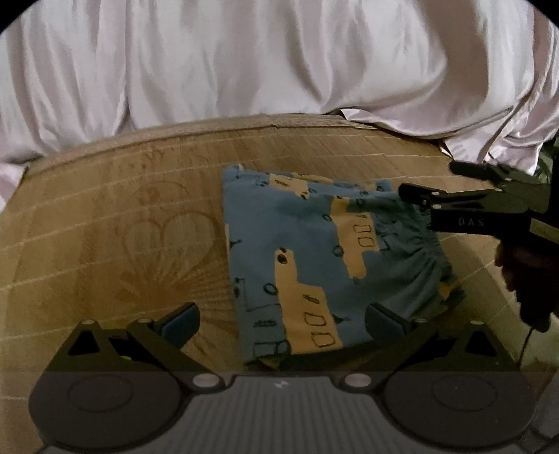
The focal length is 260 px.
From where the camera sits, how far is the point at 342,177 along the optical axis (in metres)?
0.368

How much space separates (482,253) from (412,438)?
0.360 meters

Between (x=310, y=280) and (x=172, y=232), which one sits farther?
(x=172, y=232)

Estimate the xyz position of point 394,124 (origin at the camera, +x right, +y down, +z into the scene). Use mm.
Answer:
(252, -257, 523)

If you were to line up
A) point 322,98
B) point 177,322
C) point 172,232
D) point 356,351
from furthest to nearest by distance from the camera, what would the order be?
point 322,98
point 172,232
point 356,351
point 177,322

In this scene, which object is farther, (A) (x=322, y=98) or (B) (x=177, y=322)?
(A) (x=322, y=98)

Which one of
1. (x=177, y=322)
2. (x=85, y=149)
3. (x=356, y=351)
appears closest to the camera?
(x=177, y=322)

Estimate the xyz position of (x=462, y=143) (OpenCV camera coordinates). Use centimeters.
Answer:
(43.6, -23.1, 50.6)

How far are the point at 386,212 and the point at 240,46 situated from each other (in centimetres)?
37.2

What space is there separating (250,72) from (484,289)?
50.4cm

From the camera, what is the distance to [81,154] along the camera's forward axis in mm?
337

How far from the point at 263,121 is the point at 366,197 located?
0.285 metres

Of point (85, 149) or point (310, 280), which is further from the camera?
point (85, 149)

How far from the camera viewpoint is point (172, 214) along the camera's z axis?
269mm

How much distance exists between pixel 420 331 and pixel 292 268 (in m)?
0.124

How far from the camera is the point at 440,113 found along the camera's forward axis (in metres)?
0.469

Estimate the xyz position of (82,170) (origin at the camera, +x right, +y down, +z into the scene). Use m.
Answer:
(-0.309, -0.103, 0.309)

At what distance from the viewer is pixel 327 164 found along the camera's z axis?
0.387m

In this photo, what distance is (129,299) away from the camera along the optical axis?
194 mm

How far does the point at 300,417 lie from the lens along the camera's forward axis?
0.046 meters

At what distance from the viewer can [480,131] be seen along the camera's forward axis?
473 millimetres

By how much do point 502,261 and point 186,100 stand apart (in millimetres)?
523

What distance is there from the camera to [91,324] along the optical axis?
0.077 m
